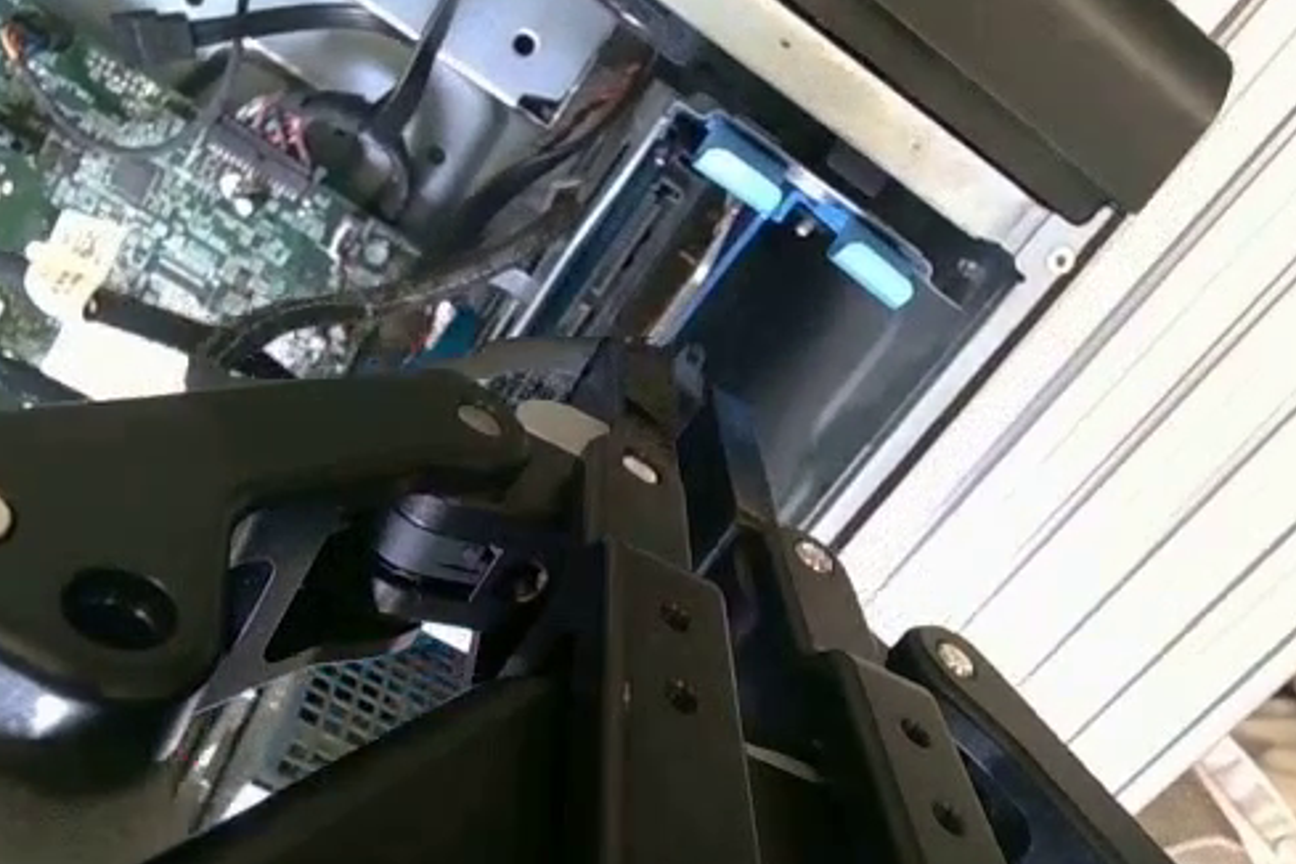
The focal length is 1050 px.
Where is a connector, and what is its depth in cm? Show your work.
Pixel: (152, 41)
Opposite edges: (112, 41), (194, 41)
Size in the image = 194 - 112 = 82 px
Physical size ≈ 2.1 cm
Distance = focal length × physical size / size in the image = 1050 × 2.1 / 82 = 26.9 cm
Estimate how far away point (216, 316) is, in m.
0.331
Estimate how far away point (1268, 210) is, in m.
0.347
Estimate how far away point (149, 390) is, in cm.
33.5
